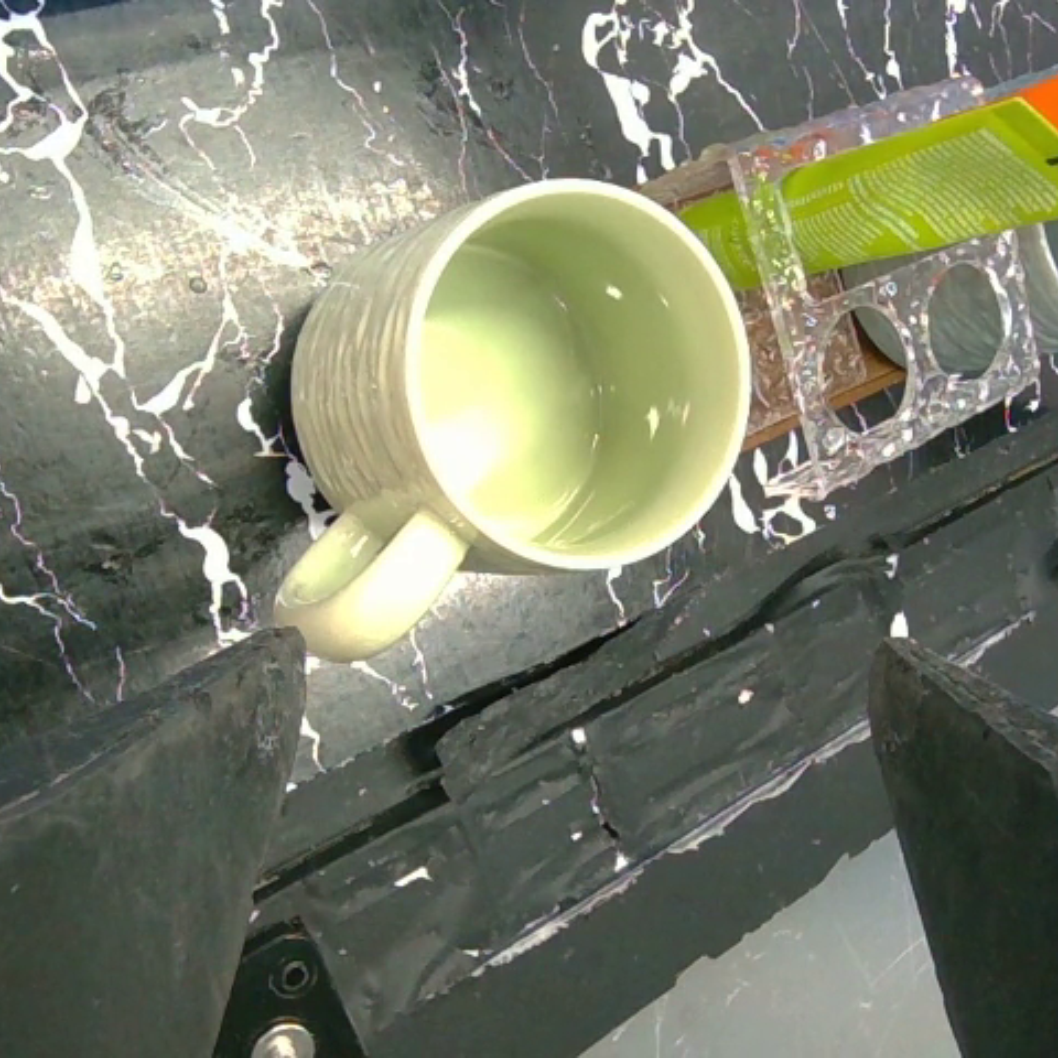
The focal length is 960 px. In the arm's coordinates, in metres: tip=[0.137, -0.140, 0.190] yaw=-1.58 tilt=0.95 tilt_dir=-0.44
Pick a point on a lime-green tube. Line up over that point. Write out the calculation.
Lime-green tube: at (981, 175)
Spot straight below the gripper: (420, 605)
Offset right in the picture ≈ 0.112 m
Offset up in the picture ≈ 0.098 m
Picture right, in the arm's axes = (cos(yaw), sin(yaw)) = (cos(-1.58), sin(-1.58)) = (-0.009, -1.000)
Picture up, in the arm's axes = (-sin(yaw), cos(yaw)) = (1.000, -0.009)
Move = offset right · picture right + offset up · picture up = 0.112 · (-0.009, -1.000) + 0.098 · (1.000, -0.009) = (0.097, -0.113) m
Target = tip + move = (0.137, -0.140) + (0.097, -0.113) = (0.234, -0.253) m
Distance to move = √(0.097² + (-0.113)²) = 0.149 m
Lined up to begin with (within 0.02 m)? 0.149 ≥ 0.02, so no
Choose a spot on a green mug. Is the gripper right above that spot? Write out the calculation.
Green mug: at (521, 373)
Spot straight below the gripper: (420, 605)
Offset right in the picture ≈ 0.057 m
Offset up in the picture ≈ 0.063 m
Picture right, in the arm's axes = (cos(yaw), sin(yaw)) = (cos(-1.58), sin(-1.58)) = (-0.009, -1.000)
Picture up, in the arm's axes = (-sin(yaw), cos(yaw)) = (1.000, -0.009)
Move = offset right · picture right + offset up · picture up = 0.057 · (-0.009, -1.000) + 0.063 · (1.000, -0.009) = (0.062, -0.058) m
Target = tip + move = (0.137, -0.140) + (0.062, -0.058) = (0.199, -0.198) m
Distance to move = √(0.062² + (-0.058)²) = 0.085 m
Lined up (within 0.02 m)? 0.085 ≥ 0.02, so no
